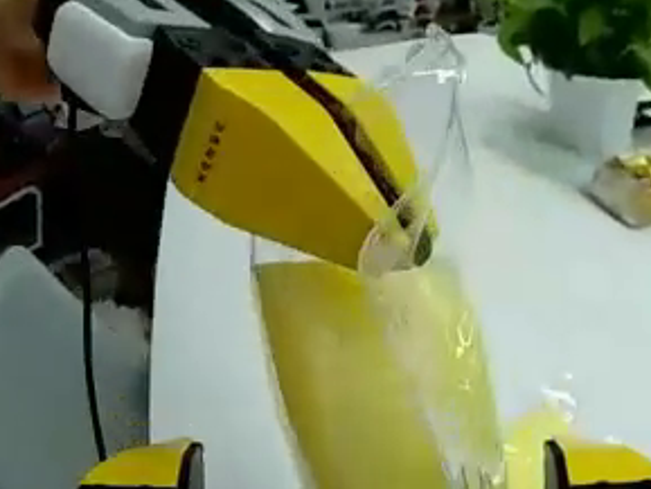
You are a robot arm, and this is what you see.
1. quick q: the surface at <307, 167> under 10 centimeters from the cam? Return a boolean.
True
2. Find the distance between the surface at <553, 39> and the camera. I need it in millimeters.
576 millimeters.
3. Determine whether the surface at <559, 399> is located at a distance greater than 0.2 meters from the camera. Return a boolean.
True
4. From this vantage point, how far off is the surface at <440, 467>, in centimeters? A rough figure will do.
9 centimeters.
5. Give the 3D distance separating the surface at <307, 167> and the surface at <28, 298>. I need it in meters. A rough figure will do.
0.35 meters.
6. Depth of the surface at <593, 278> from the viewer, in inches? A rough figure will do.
16 inches.
